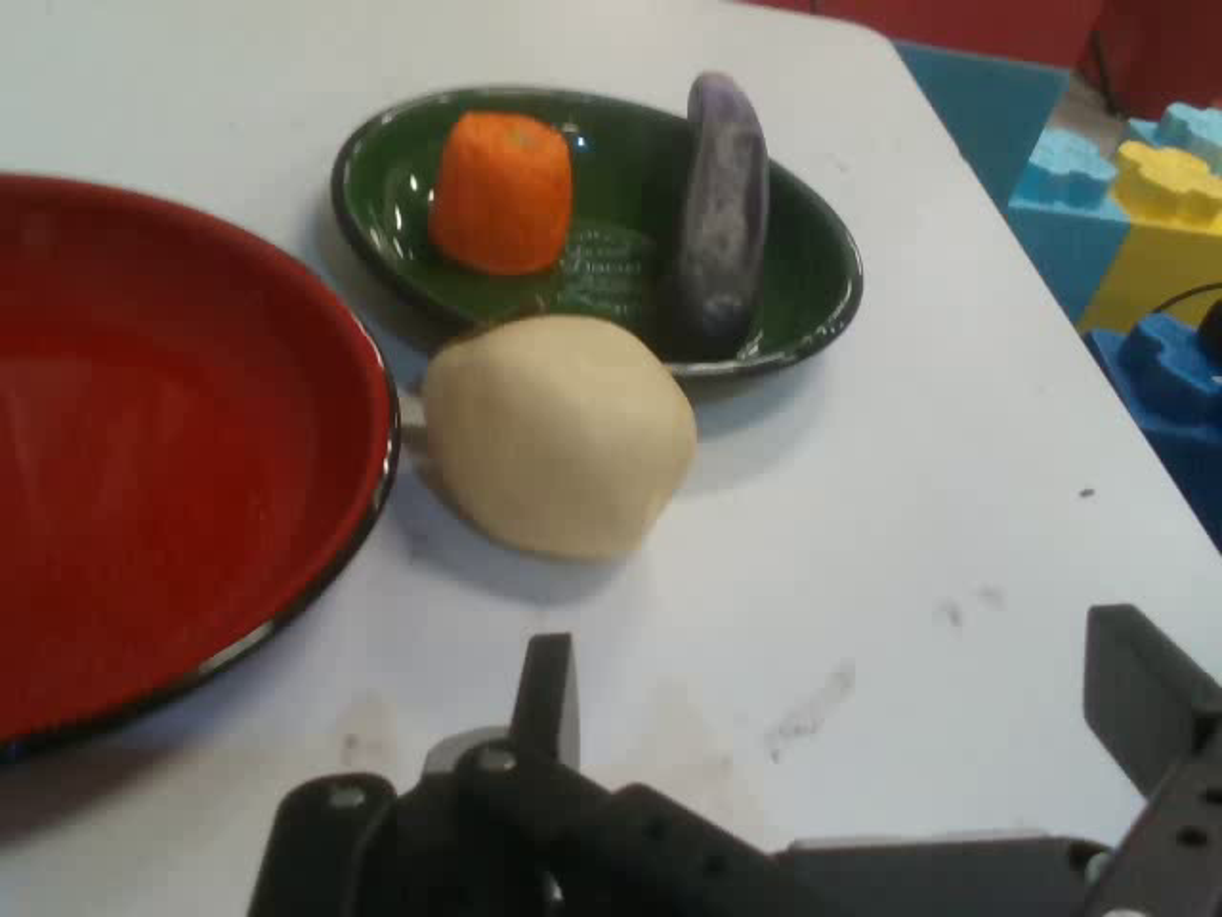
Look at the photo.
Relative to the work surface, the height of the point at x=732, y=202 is 4.8 centimeters.
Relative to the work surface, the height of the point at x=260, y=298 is 3.8 centimeters.
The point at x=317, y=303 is 4.6 centimeters above the work surface.
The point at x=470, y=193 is 3.7 centimeters above the work surface.
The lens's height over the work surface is 27.1 centimeters.
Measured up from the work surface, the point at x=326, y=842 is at 16.5 centimeters.
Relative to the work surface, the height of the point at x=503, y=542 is 0.0 centimeters.
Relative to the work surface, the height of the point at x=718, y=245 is 4.2 centimeters.
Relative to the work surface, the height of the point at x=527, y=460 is 4.5 centimeters.
